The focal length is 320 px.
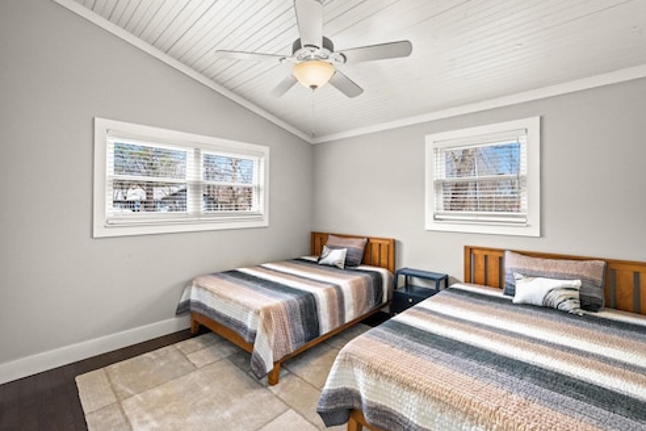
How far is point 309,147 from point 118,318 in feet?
10.7

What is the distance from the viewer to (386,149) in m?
4.02

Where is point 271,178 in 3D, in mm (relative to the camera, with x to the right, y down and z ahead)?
(-719, -512, 4269)

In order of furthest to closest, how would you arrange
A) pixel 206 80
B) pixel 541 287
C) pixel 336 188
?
pixel 336 188
pixel 206 80
pixel 541 287

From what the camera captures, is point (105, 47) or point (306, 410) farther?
point (105, 47)

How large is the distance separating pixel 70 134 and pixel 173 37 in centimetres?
128

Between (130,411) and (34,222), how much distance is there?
1679 mm

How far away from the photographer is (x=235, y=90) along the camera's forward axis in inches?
145

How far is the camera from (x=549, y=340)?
2.01 meters

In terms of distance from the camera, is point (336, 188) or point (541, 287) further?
point (336, 188)

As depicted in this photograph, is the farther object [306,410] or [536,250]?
[536,250]

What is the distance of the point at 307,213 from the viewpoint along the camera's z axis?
4.88 m

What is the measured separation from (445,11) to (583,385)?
228 centimetres

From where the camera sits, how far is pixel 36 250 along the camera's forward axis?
97.5 inches

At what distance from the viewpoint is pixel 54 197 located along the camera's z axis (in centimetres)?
255

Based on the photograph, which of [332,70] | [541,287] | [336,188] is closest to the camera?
[332,70]

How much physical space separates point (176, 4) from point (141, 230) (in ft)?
6.65

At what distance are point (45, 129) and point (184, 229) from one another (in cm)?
146

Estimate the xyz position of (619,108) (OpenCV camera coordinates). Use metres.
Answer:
(2.34, -0.86, 2.66)

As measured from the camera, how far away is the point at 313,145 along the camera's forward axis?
4.88m

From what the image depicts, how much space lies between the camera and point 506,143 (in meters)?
3.22

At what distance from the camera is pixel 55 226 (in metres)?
2.57

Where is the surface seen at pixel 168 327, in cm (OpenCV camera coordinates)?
(-163, 117, 327)
